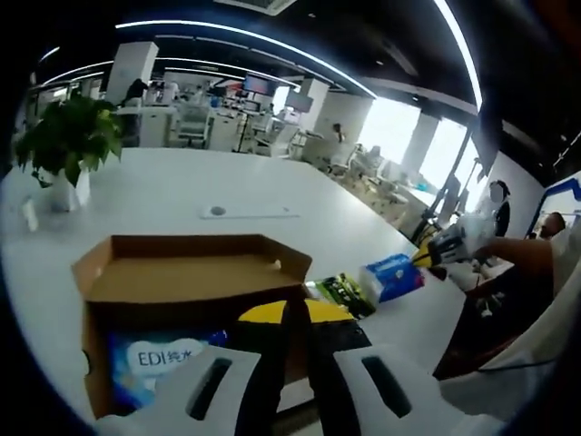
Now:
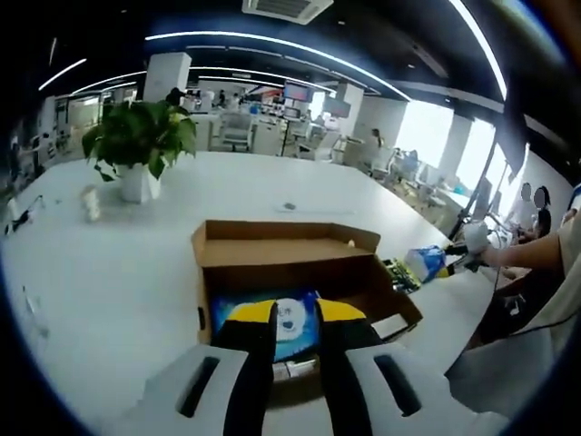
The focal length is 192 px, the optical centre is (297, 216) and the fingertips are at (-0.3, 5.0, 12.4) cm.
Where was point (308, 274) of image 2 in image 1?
[217, 308]
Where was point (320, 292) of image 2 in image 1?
[227, 332]
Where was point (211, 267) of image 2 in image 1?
[96, 301]
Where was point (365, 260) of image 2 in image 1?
[289, 291]
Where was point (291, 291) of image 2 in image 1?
[195, 329]
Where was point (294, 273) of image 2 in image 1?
[202, 307]
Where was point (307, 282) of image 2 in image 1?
[214, 318]
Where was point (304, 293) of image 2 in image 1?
[209, 334]
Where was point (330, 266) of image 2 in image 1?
[242, 301]
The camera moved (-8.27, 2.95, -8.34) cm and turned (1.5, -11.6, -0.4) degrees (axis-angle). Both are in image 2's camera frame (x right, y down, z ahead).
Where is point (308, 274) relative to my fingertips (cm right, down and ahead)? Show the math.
Same point in image 1: (217, 308)
Lens distortion: too large to triangulate
Depth ≈ 29.2 cm
Right of the camera ≈ 1.7 cm
Down from the camera ≈ 9.1 cm
From the fingertips = (right, down, depth) - fingertips = (1.7, 9.1, 29.2) - (-0.3, 5.0, 12.4) = (2.0, 4.1, 16.8) cm
Between the fingers? no
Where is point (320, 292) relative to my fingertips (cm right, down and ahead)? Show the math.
Same point in image 1: (227, 332)
Lens distortion: too large to triangulate
Depth ≈ 32.2 cm
Right of the camera ≈ 4.0 cm
Down from the camera ≈ 13.6 cm
From the fingertips = (right, down, depth) - fingertips = (4.0, 13.6, 32.2) - (-0.3, 5.0, 12.4) = (4.3, 8.6, 19.8) cm
Between the fingers? no
